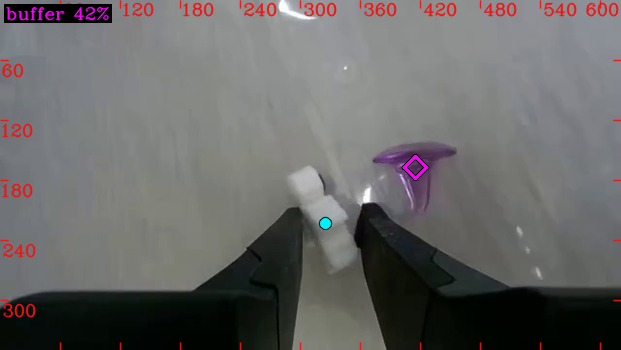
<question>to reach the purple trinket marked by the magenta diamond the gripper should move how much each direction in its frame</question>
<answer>It needs 0.019m to the right, 0.026m up and 0.012m back.</answer>
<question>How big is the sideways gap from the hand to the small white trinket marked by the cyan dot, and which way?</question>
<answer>0.006m to the left, roughly.</answer>
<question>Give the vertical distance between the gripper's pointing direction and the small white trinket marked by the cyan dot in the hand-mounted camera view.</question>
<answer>That's 0.008m up, gripper frame.</answer>
